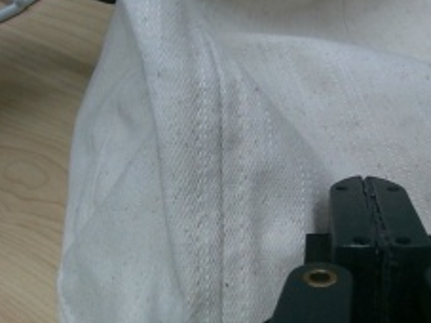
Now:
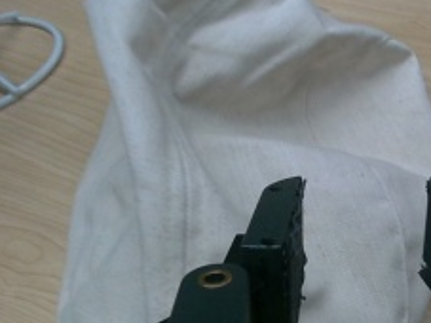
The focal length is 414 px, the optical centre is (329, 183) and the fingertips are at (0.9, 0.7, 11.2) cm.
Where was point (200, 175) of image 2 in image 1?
[234, 67]
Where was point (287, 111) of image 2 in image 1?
[321, 13]
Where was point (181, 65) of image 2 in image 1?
out of view
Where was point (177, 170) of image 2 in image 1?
[205, 55]
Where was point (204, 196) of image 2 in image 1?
[242, 94]
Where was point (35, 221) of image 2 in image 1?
[39, 142]
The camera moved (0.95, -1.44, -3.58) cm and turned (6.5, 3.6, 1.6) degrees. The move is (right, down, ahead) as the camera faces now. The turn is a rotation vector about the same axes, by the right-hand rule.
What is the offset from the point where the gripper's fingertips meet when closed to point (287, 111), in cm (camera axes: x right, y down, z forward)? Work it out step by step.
In image 1: (321, 13)
Lens distortion: small
Corrected for the turn = (321, 13) rotated by (-6.5, -3.6, -1.6) degrees = (292, 66)
Parallax in y = 66 - 111 = -45 px
Pixels from centre = 66 - 183 = -117 px
Depth = (focal length · move down - pixels from centre · move ahead) / parallax = (414 · (-1.44) - (-117) · (-3.58)) / (-45) = (-596.16 - 418.86) / (-45) = -1015.02 / (-45) = 22.6 cm
Right of the camera = (x - centre x) · depth / focal length = (287 - 329) · 22.6 / 414 = -2.3 cm
Down from the camera = (y - centre y) · depth / focal length = (111 - 183) · 22.6 / 414 = -3.9 cm
From the fingertips = (right, down, depth) - fingertips = (-2.3, -3.9, 22.6) - (0.9, 0.7, 11.2) = (-3.2, -4.6, 11.4) cm
Between the fingers? no
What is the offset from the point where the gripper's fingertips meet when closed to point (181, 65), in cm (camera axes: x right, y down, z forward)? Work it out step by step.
In image 1: out of view, so can't triangulate
Estimated depth ≈ 18.3 cm
Right of the camera = (x - centre x) · depth / focal length = (181 - 329) · 18.3 / 414 = -6.5 cm
Down from the camera = (y - centre y) · depth / focal length = (65 - 183) · 18.3 / 414 = -5.2 cm
From the fingertips = (right, down, depth) - fingertips = (-6.5, -5.2, 18.3) - (0.9, 0.7, 11.2) = (-7.4, -5.9, 7.1) cm
Between the fingers? no
